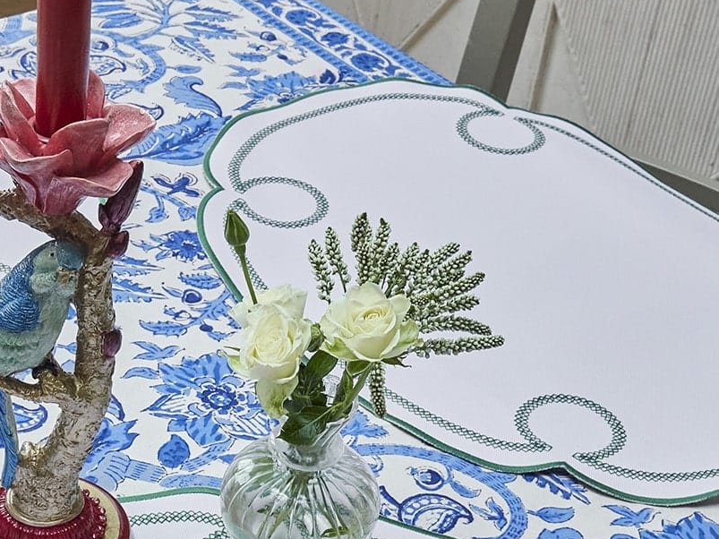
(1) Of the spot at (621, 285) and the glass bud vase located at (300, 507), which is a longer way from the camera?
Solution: The spot at (621, 285) is deeper.
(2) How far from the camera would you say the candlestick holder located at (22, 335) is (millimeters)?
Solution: Maybe 902 mm.
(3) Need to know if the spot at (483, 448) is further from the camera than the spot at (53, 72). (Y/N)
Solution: Y
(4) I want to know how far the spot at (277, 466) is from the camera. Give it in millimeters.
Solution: Close to 981 mm.
